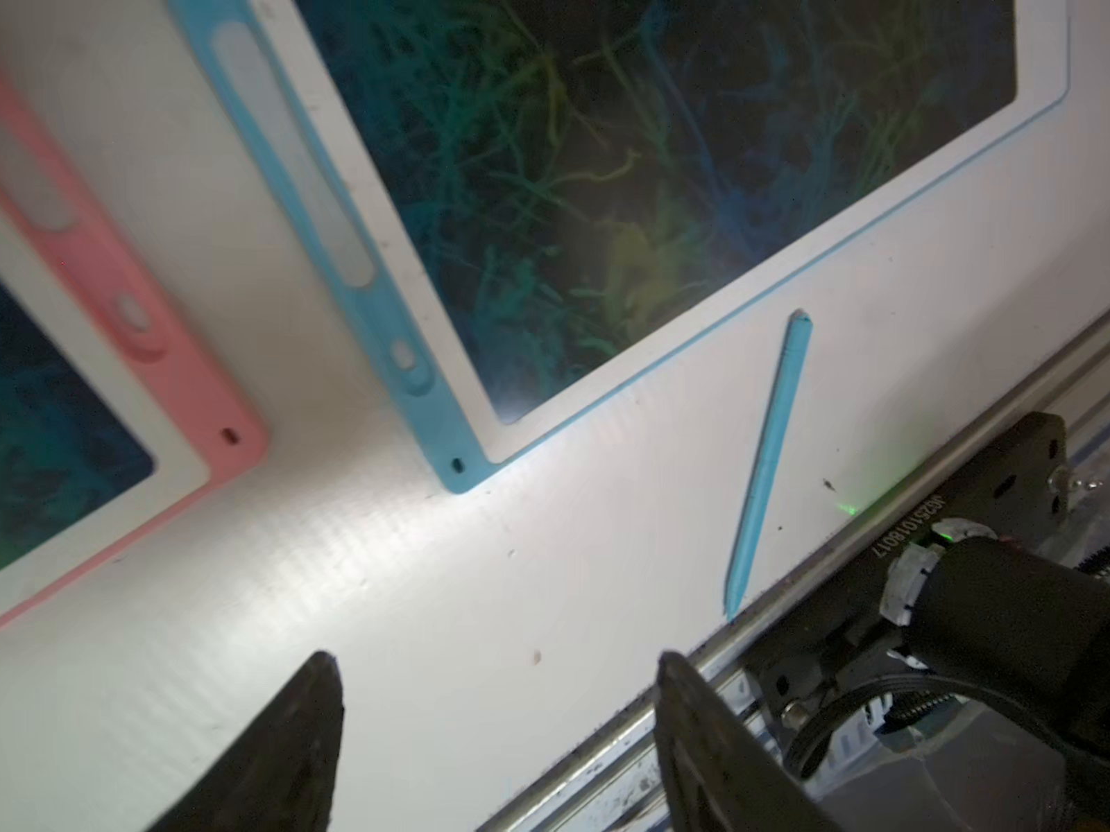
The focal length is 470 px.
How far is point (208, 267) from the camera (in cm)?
11.3
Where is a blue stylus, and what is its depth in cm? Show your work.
Position in the image: (799, 324)
Endpoints: (728, 619), (804, 312)
Apparent size = √((804 - 728)² + (619 - 312)²) = 316 px
Real size ≈ 12.1 cm
Depth = focal length × real size / apparent size = 470 × 12.1 / 316 = 18.0 cm
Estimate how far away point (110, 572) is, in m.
0.12
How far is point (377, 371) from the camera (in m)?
0.13
